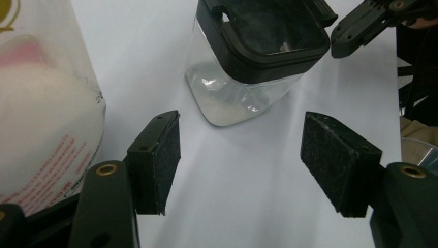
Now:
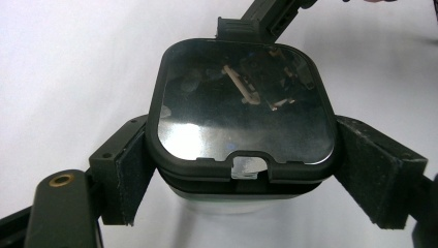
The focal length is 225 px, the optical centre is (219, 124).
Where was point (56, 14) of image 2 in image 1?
out of view
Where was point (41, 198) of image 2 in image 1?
on the gripper
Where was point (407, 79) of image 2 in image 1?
[368, 53]
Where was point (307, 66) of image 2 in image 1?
out of view
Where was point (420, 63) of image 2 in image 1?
[379, 45]
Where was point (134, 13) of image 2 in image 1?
out of view
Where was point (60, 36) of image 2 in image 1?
out of view
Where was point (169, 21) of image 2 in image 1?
out of view
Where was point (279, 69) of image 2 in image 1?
out of view
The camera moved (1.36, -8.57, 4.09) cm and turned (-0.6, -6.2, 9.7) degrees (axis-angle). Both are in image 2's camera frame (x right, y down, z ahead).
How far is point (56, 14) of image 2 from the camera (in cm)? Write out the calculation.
Match in image 1: out of view, so can't triangulate
Depth ≈ 23.5 cm
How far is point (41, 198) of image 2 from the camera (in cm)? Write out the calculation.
Match in image 1: it moves with the camera, so can't triangulate
Depth ≈ 5.8 cm
